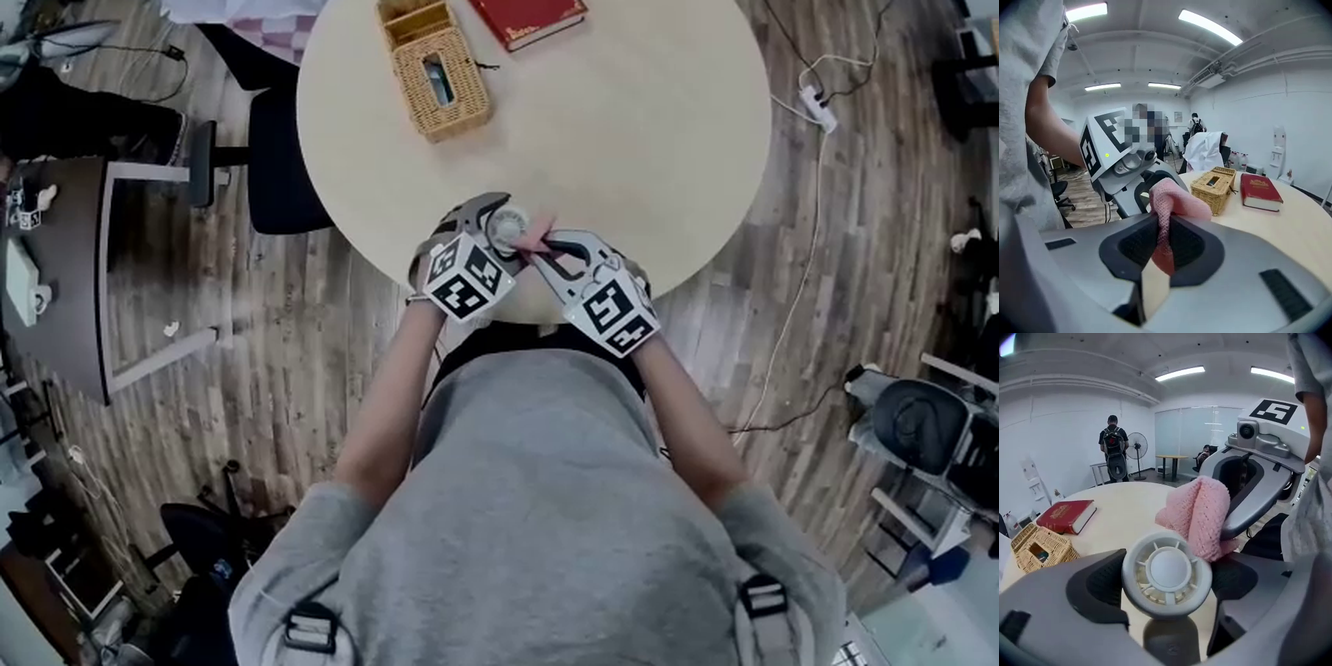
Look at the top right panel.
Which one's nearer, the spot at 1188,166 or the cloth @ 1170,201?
the cloth @ 1170,201

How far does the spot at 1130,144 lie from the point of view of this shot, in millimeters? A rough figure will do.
~117 mm

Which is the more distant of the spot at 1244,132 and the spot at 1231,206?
the spot at 1244,132

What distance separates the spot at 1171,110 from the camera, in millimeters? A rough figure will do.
~4409 mm

